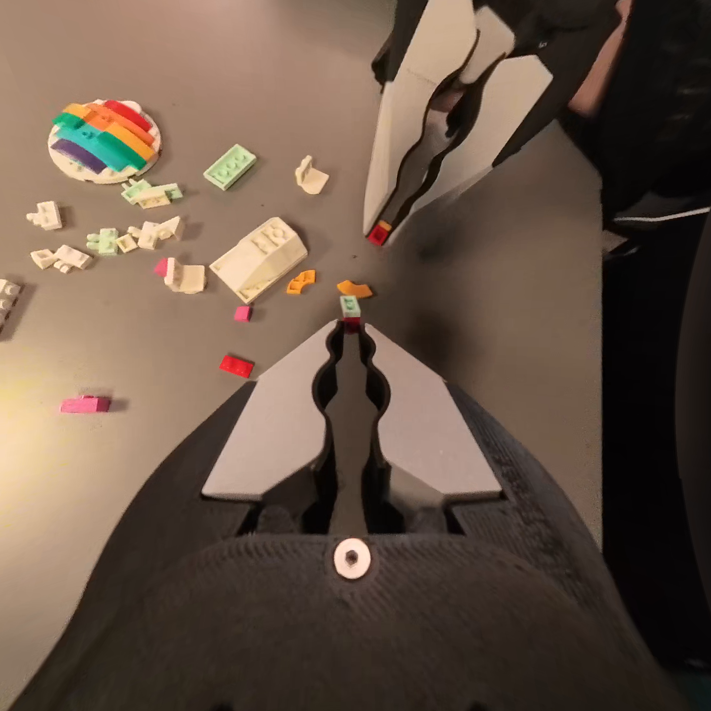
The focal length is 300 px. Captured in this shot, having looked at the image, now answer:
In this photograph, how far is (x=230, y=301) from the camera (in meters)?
0.175

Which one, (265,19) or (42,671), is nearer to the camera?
(42,671)

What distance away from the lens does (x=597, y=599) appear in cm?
4.9

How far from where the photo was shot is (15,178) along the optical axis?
17.9 cm

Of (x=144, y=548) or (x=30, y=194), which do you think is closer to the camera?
(x=144, y=548)

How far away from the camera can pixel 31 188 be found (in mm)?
178

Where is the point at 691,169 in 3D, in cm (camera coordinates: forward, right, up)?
(23.2, 26.1, 14.5)

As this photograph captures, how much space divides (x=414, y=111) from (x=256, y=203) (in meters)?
0.109

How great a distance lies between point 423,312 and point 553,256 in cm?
10.8

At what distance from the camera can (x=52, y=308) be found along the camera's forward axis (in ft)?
0.532

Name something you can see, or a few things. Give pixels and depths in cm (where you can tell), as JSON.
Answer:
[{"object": "loose orange curved tile", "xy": [355, 288]}, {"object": "grey desk", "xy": [192, 57], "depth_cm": 21.8}]

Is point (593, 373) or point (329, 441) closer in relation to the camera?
point (329, 441)

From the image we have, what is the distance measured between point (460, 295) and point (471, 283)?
0.012m

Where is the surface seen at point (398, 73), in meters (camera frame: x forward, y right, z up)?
(0.131, 0.019, 0.124)

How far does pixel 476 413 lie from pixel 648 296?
0.211 meters

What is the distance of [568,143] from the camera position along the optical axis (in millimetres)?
244

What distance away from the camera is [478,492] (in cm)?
6.5

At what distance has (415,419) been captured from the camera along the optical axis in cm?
8.2
